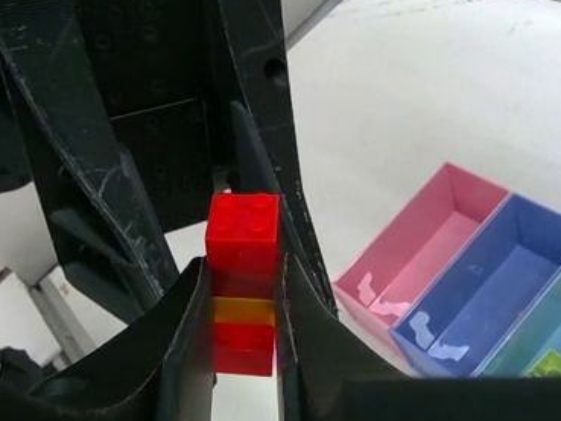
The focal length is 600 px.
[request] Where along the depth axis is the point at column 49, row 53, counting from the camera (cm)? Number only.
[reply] 15.9
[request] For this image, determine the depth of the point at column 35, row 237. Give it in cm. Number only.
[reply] 89.3
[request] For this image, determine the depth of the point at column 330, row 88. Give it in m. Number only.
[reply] 0.822
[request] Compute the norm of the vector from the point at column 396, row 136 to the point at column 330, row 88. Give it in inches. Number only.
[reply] 5.7
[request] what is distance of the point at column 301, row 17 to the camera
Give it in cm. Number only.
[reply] 104.0
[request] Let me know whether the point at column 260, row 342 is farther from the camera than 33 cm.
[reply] no
